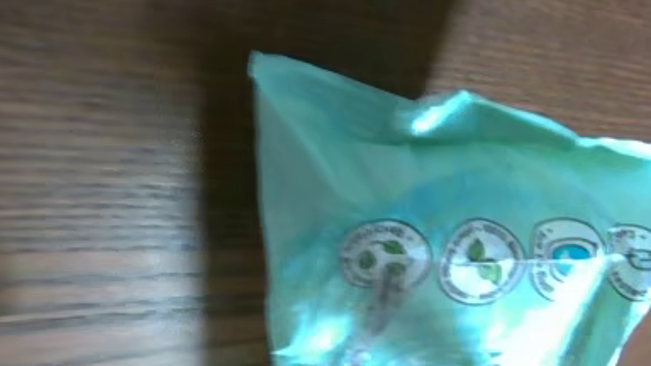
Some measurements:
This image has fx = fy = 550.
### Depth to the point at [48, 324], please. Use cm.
I'd say 9.9 centimeters.

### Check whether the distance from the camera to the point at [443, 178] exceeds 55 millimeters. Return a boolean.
True

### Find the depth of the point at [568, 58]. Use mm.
About 150 millimeters.

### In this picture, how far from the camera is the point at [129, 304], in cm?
I'd estimate 10.8 centimeters.

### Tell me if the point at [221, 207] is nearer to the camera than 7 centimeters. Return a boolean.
False

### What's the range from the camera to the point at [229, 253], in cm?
Looks like 11.6 centimeters.

